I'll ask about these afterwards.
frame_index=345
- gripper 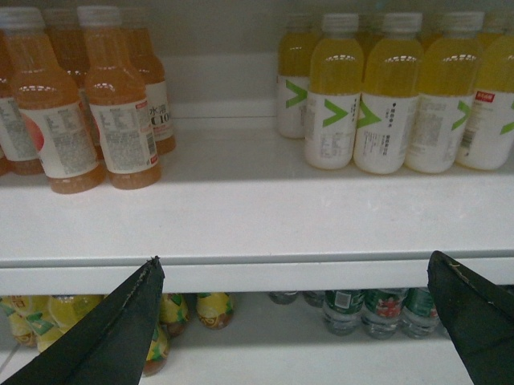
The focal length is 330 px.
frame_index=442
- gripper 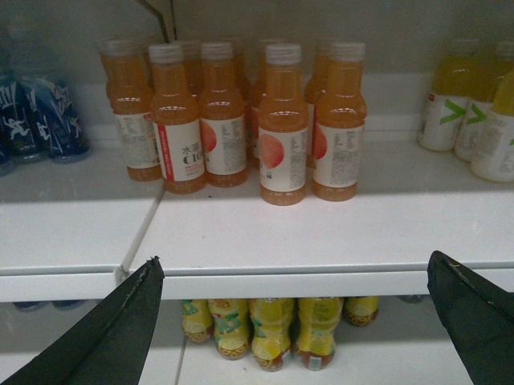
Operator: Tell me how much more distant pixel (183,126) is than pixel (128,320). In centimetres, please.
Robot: 33.7 centimeters.
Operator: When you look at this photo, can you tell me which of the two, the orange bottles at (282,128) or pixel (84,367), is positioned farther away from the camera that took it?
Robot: The orange bottles at (282,128).
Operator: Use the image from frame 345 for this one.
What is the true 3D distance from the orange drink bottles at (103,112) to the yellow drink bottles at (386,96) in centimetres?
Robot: 31.1 centimeters.
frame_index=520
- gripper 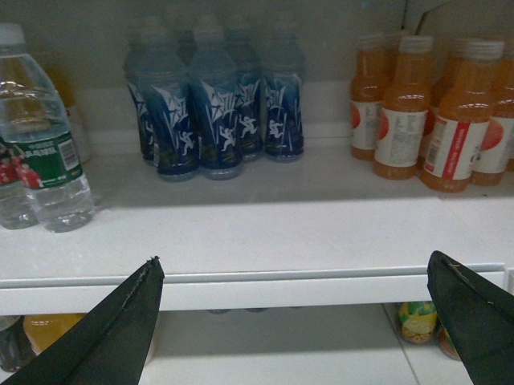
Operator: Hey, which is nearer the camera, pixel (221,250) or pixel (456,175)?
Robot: Pixel (221,250).
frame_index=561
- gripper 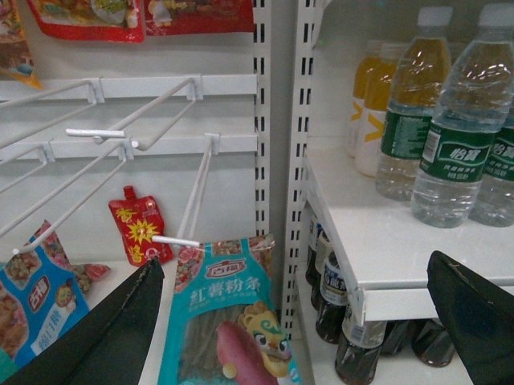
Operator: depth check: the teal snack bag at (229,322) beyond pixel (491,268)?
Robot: Yes.
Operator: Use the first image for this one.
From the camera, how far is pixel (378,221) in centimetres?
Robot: 33.9 centimeters.
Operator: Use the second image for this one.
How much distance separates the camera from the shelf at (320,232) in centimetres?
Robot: 38.7 centimeters.
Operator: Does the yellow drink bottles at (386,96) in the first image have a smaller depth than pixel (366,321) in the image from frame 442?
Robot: Yes.
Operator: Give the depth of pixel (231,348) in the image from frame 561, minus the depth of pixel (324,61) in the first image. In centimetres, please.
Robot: 7.8 centimeters.
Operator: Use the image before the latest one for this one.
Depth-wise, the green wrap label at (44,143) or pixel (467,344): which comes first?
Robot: Pixel (467,344).
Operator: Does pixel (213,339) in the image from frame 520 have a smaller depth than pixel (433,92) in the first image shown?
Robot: No.
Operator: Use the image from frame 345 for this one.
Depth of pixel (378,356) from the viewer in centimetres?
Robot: 52.5 centimeters.
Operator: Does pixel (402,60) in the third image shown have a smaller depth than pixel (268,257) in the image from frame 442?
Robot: No.
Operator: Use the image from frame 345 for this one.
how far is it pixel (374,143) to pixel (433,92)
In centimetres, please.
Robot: 8.5 centimeters.
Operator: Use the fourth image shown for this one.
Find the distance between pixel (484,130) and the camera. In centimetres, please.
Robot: 31.2 centimeters.
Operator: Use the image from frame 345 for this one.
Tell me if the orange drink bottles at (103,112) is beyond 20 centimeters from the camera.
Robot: Yes.
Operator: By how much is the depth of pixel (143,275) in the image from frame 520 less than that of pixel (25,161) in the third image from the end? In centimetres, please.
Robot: 46.2 centimeters.
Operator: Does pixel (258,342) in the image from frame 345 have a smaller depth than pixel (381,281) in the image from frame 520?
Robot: No.
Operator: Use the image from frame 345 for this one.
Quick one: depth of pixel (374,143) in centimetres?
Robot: 39.6 centimeters.
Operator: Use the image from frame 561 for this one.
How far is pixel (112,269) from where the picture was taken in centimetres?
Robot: 65.4 centimeters.
